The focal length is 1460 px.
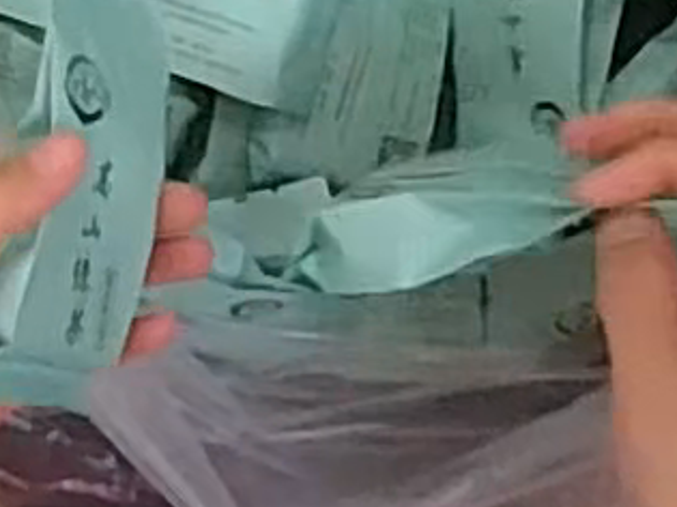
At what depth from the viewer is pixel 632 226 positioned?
0.363 m

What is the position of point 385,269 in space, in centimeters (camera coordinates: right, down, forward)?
(1.2, 0.4, 38.5)

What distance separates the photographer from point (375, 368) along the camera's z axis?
0.508 meters

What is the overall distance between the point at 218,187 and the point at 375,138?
58mm

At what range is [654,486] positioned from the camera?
0.349 meters

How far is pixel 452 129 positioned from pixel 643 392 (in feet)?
0.674

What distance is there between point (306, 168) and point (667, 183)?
0.567ft

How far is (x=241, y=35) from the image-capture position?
468 mm

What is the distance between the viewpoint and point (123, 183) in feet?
1.307

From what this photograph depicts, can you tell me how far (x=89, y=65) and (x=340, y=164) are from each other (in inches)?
5.49

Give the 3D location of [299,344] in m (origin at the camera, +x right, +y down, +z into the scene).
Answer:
(-0.013, 0.031, 0.502)

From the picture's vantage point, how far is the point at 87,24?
1.258 feet

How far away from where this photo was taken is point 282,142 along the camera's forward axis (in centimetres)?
49.5

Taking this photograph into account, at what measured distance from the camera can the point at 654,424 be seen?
346 millimetres

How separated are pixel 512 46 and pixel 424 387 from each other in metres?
0.122

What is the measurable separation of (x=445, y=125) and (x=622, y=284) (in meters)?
0.192

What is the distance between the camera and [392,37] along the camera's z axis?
503 mm

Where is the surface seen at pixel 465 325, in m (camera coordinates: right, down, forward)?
(0.043, 0.025, 0.506)
